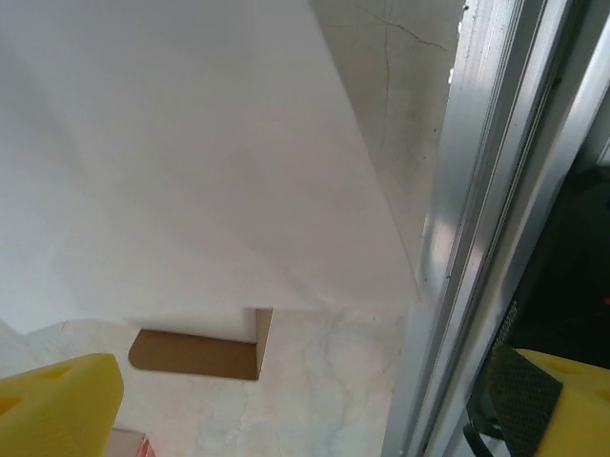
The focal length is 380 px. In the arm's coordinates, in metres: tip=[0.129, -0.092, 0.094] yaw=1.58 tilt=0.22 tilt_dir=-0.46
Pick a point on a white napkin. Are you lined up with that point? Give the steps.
White napkin: at (191, 143)
Where the gripper would land: (313, 303)
Error right in the image ≈ -0.032 m
Error up in the image ≈ 0.045 m
Image right, in the arm's axes = (cos(yaw), sin(yaw)) = (cos(1.58), sin(1.58)) = (-0.009, 1.000)
Image up, in the arm's axes = (-sin(yaw), cos(yaw)) = (-1.000, -0.009)
Move = error right * image right + error up * image up = -0.032 * (-0.009, 1.000) + 0.045 * (-1.000, -0.009) = (-0.045, -0.032) m
Goal = tip + move = (0.129, -0.092) + (-0.045, -0.032) = (0.084, -0.124) m
Length of the move = sqrt((-0.045)^2 + (-0.032)^2) = 0.055 m
Lined up (within 0.02 m)? 0.055 >= 0.02, so no
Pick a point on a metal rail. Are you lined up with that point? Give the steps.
Metal rail: at (477, 190)
Where the gripper would land: (313, 303)
Error right in the image ≈ 0.064 m
Error up in the image ≈ -0.001 m
Image right, in the arm's axes = (cos(yaw), sin(yaw)) = (cos(1.58), sin(1.58)) = (-0.009, 1.000)
Image up, in the arm's axes = (-sin(yaw), cos(yaw)) = (-1.000, -0.009)
Move = error right * image right + error up * image up = 0.064 * (-0.009, 1.000) + (-0.001) * (-1.000, -0.009) = (0.000, 0.064) m
Goal = tip + move = (0.129, -0.092) + (0.000, 0.064) = (0.129, -0.028) m
Length of the move = sqrt(0.000^2 + 0.064^2) = 0.064 m
Lined up (within 0.02 m)? 0.064 >= 0.02, so no
